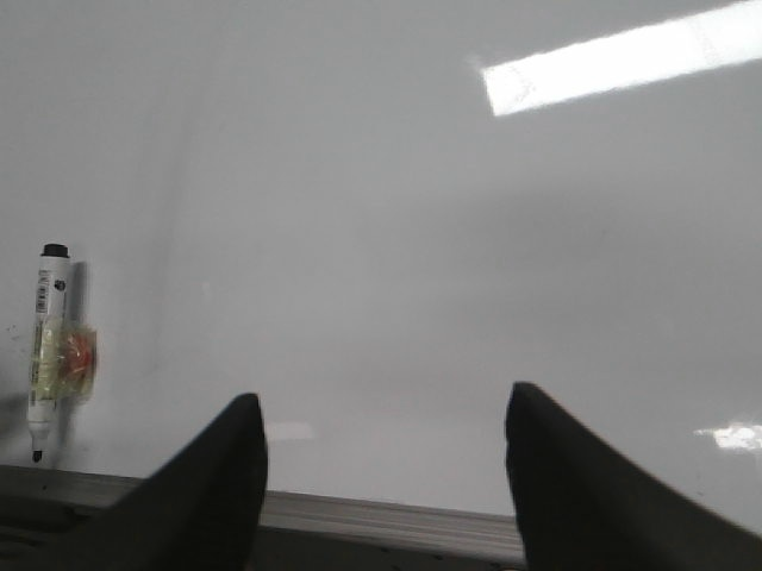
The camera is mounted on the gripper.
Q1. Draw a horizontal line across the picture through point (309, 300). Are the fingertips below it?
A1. yes

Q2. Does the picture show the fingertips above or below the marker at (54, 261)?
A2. below

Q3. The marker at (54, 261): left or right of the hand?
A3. left

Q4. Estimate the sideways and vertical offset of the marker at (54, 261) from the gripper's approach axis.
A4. left by 0.156 m; down by 0.022 m

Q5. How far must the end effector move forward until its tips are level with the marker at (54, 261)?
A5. 0.167 m

